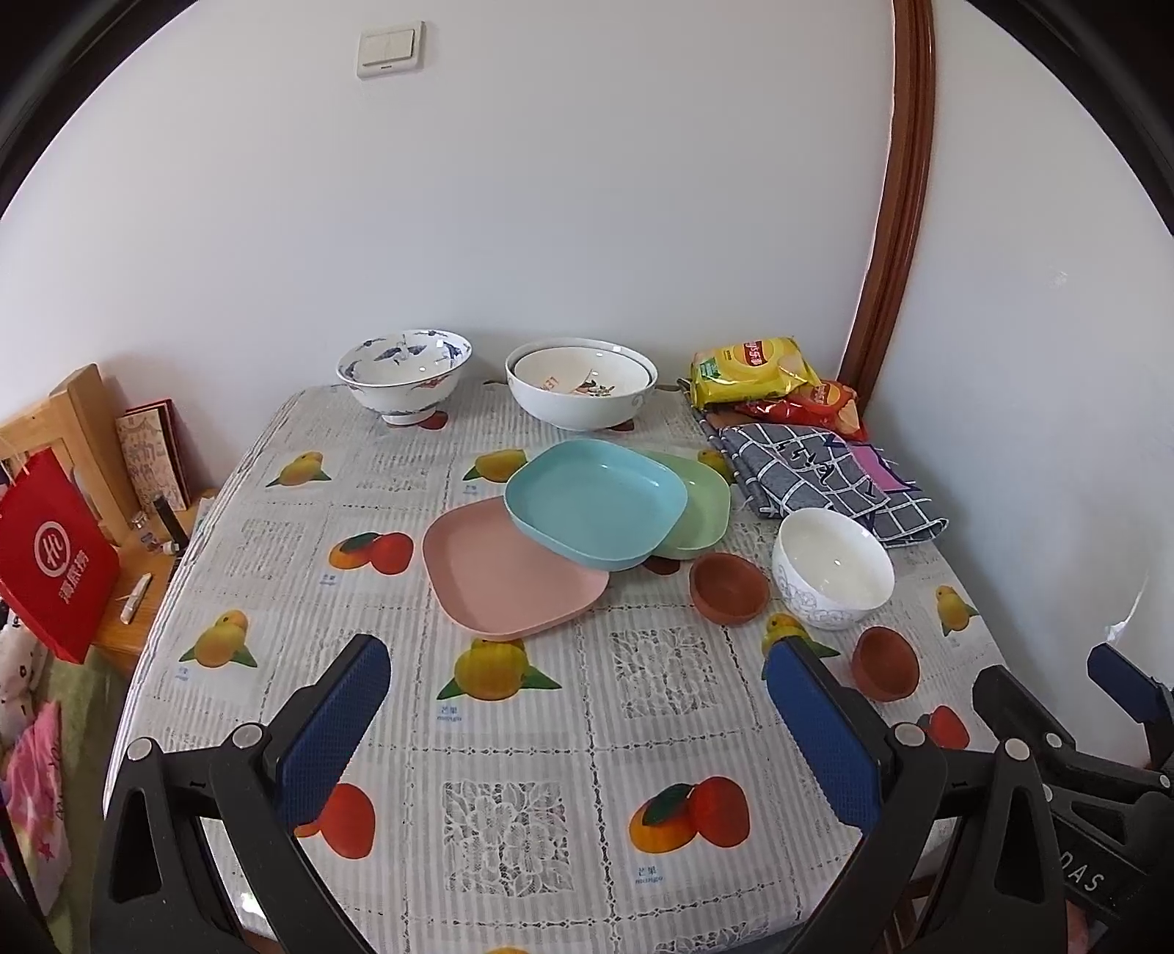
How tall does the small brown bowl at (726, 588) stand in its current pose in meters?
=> roughly 0.028 m
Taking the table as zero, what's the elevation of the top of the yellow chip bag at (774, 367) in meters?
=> roughly 0.113 m
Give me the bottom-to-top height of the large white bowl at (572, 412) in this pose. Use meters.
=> roughly 0.065 m
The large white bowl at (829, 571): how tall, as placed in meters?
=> roughly 0.059 m
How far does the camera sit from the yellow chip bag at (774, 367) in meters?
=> roughly 0.562 m
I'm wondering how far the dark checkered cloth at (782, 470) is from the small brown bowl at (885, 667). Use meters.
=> roughly 0.231 m
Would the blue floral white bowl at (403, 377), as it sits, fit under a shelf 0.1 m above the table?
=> yes
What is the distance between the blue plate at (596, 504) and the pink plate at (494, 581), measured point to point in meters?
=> roughly 0.115 m
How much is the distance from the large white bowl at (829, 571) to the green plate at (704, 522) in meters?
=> roughly 0.139 m
